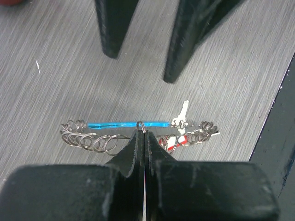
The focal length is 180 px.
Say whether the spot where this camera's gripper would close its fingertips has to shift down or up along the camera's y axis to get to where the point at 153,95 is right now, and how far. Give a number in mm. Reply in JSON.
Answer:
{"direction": "up", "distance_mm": 45}

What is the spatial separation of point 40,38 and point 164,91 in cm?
22.5

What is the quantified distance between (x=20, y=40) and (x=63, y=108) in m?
0.138

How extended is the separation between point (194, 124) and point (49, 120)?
230mm

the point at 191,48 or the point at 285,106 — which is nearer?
the point at 191,48

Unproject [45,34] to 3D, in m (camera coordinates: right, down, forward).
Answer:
(-0.172, -0.129, 0.298)

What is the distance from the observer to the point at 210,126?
284 mm

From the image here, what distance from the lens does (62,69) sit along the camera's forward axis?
29.4 centimetres

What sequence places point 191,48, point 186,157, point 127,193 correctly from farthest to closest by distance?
point 186,157, point 191,48, point 127,193

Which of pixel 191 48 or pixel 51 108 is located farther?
pixel 51 108

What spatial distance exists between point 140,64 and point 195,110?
114mm

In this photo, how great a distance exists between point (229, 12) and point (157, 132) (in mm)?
201

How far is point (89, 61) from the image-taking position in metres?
0.294

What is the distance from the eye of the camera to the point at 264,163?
11.07 inches

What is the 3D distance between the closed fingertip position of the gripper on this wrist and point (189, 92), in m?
0.165

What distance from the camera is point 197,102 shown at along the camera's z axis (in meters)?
0.289

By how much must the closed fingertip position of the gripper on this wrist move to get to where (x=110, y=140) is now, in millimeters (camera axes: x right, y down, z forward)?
(-55, 27, 134)

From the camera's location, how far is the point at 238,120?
0.287m

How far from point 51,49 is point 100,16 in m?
0.233

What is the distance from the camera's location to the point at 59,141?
0.935 feet

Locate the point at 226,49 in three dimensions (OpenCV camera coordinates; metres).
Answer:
(0.130, -0.102, 0.296)

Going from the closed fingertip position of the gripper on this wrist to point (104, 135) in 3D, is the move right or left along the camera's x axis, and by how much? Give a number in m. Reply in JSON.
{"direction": "left", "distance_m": 0.064}

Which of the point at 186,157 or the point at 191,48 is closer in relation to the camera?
the point at 191,48

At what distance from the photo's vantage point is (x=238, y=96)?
290mm

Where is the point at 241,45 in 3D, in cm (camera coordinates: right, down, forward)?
(15.4, -10.9, 29.6)

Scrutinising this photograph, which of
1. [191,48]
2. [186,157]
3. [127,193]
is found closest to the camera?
[127,193]

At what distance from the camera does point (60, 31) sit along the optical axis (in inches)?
11.74
